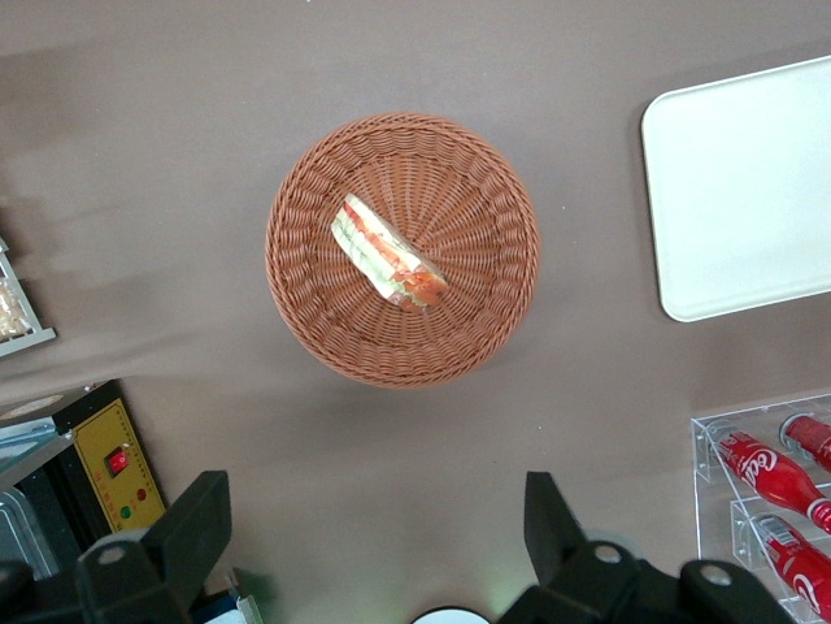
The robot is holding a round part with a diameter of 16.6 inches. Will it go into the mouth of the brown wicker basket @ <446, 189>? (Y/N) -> N
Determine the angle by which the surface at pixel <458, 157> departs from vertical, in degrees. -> approximately 30°
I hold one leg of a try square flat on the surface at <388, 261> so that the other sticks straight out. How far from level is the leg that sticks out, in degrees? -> approximately 43°
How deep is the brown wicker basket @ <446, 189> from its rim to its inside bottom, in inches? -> approximately 1.8 inches
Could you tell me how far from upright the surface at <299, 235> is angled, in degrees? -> approximately 36°
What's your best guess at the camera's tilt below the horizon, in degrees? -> approximately 78°
